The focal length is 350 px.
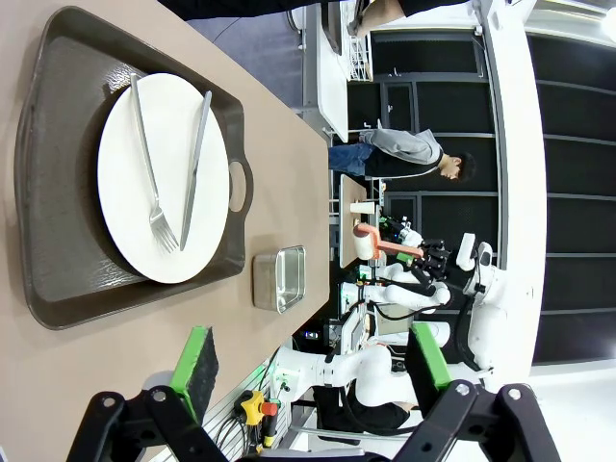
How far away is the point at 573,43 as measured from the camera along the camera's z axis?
3.37 m

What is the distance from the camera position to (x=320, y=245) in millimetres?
1174

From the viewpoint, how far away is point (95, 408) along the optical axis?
8.7cm

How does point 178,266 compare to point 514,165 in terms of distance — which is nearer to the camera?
point 178,266

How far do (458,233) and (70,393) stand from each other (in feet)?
15.82

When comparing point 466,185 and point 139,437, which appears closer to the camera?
point 139,437

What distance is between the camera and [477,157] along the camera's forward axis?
14.152ft

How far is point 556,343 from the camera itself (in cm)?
380.9

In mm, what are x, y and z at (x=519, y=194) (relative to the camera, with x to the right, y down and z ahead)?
(2694, -525, 3848)

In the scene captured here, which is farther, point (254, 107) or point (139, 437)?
point (254, 107)

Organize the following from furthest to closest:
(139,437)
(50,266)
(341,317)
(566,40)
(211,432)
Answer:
(566,40)
(341,317)
(211,432)
(50,266)
(139,437)

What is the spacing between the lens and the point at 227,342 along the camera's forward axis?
1.881 feet

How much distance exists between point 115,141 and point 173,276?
0.18 metres

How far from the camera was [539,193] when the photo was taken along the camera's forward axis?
3756 mm

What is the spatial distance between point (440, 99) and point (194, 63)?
4.77 meters

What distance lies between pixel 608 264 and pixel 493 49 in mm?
3331

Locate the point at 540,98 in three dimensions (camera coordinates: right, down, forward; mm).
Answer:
(3150, -1854, 3712)

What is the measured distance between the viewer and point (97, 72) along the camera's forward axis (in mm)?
293

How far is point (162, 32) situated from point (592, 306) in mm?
5373

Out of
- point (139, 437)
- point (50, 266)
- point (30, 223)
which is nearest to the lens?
point (139, 437)

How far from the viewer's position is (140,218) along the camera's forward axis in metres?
0.36

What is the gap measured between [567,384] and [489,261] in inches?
170.58

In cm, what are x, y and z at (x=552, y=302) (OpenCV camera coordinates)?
(331.5, 89.2, 383.3)
